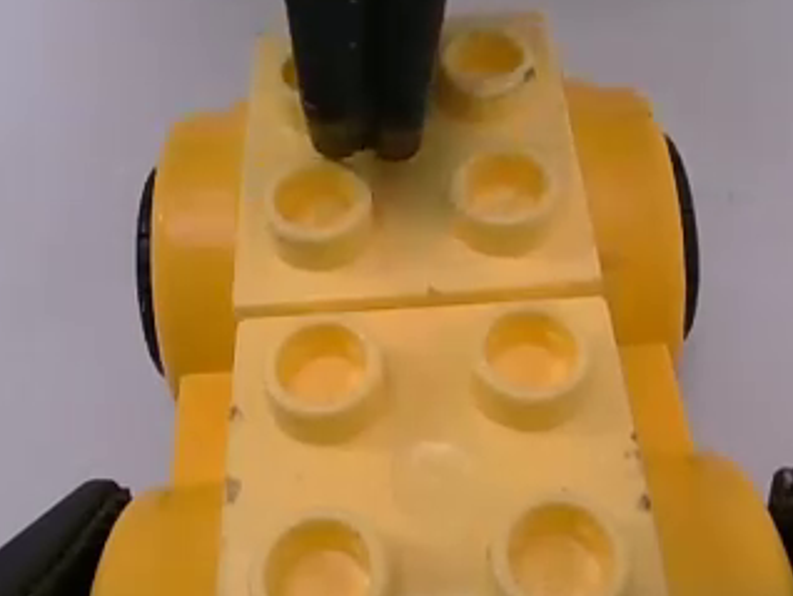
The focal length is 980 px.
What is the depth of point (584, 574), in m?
0.067
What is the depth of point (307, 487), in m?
0.072
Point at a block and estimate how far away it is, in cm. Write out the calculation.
Location: (442, 584)
Opposite edges: (223, 528), (652, 528)
Apparent size = 652 - 223 = 429 px
Physical size ≈ 3.1 cm
Distance from the camera = focal length × physical size / apparent size = 980 × 3.1 / 429 = 7.1 cm
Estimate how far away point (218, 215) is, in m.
0.099
